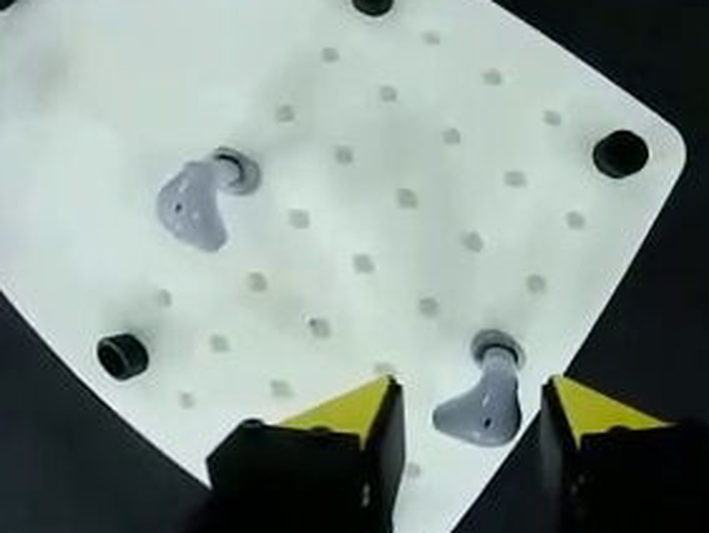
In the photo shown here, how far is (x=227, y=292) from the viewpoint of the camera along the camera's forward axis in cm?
13.9

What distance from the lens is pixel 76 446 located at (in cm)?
15.4

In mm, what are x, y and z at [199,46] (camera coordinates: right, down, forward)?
(-47, -60, 139)

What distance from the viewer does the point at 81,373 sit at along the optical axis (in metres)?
0.145

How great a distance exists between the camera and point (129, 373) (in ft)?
0.437

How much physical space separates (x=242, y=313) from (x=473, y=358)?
0.200ft

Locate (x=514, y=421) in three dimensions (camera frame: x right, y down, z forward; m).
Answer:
(0.030, 0.031, 0.098)

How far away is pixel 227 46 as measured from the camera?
13.9cm

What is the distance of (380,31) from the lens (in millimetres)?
134

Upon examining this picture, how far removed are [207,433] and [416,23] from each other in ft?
0.415

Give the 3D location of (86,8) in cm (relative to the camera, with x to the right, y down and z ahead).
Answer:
(-9.3, -7.7, 14.3)

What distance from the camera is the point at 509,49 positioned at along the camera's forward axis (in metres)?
0.131

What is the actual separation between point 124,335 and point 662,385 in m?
0.153

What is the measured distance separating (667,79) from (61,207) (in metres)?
0.188

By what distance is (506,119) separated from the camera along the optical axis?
0.430 feet

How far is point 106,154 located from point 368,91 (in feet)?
0.260

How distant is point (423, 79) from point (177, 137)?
70 millimetres

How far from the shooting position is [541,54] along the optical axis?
0.130 m
